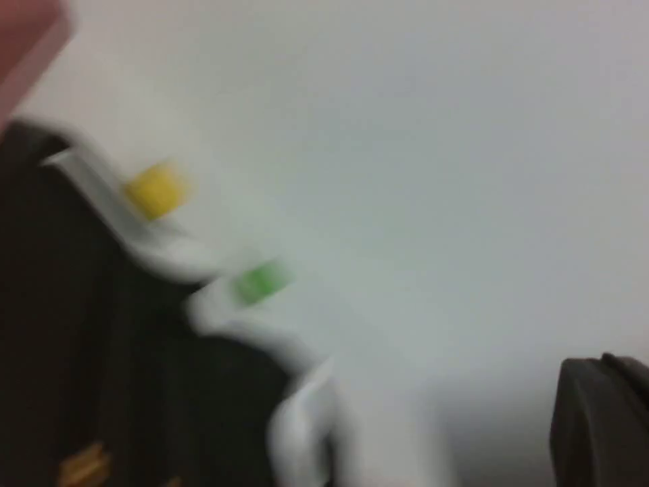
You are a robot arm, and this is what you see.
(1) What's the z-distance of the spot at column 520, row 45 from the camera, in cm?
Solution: Approximately 46.2 cm.
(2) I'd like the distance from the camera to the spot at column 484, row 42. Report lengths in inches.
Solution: Approximately 18.2 in.
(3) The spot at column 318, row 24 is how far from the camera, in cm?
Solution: Approximately 45.6 cm.
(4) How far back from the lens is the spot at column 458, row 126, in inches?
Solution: Approximately 19.5 in.
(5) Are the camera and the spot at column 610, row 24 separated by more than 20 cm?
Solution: Yes.
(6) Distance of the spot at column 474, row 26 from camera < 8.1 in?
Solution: No.
